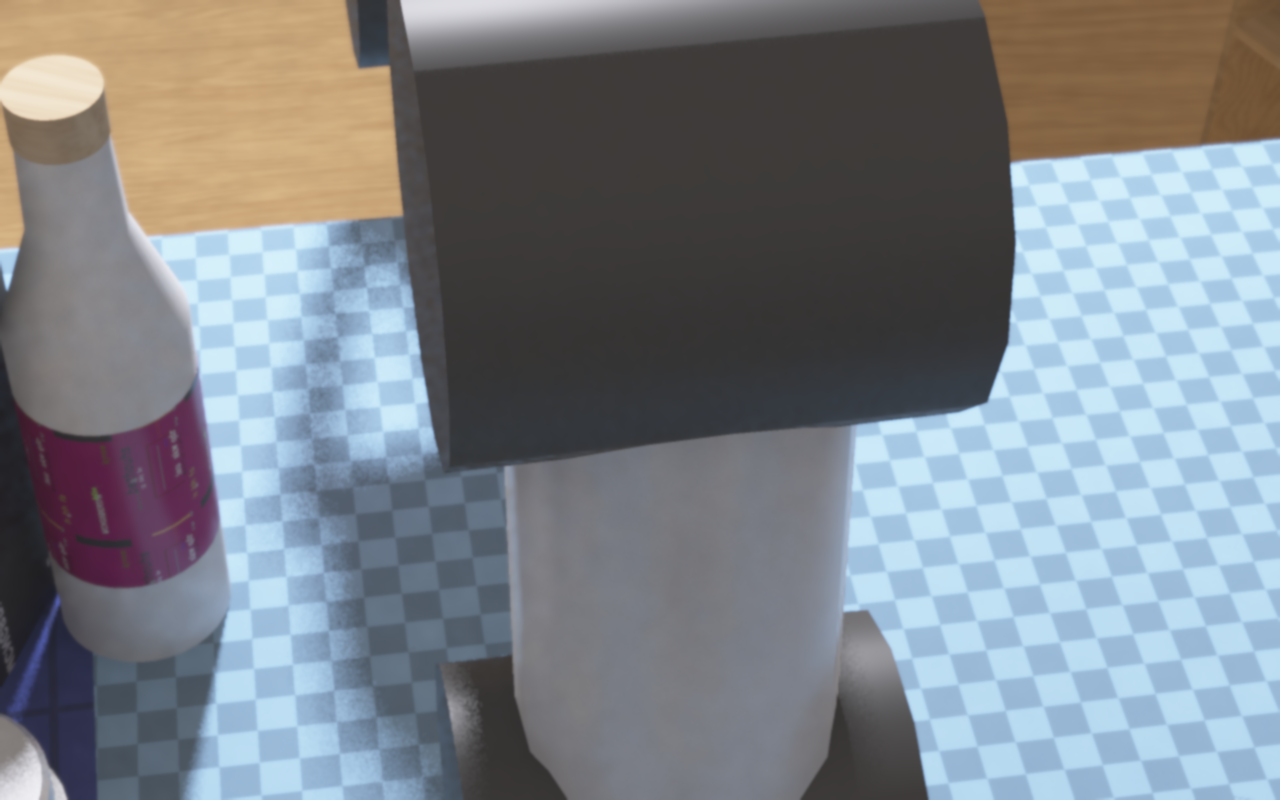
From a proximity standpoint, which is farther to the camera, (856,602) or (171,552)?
(856,602)

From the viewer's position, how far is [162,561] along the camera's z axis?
2.752ft

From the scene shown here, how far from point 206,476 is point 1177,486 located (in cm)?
36.3

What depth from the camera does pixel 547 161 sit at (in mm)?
483

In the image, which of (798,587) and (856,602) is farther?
(856,602)

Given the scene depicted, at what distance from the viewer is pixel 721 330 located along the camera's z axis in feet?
1.633

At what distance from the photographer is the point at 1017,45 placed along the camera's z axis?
59.73 inches

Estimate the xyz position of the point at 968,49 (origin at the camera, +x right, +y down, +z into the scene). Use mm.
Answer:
(66, -70, 500)

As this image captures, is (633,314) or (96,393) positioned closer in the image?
(633,314)

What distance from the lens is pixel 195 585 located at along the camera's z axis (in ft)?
2.816

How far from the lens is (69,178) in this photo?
2.408 feet

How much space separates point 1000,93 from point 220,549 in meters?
0.445

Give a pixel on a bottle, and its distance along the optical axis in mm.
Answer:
(106, 384), 774 mm

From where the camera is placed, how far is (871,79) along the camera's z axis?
496 mm

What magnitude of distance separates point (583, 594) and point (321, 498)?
375 millimetres

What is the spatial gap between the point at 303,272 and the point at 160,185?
128.5 cm

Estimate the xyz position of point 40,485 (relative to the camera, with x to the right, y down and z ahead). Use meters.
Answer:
(-0.197, 0.028, 0.821)

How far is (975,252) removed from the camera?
1.636 feet
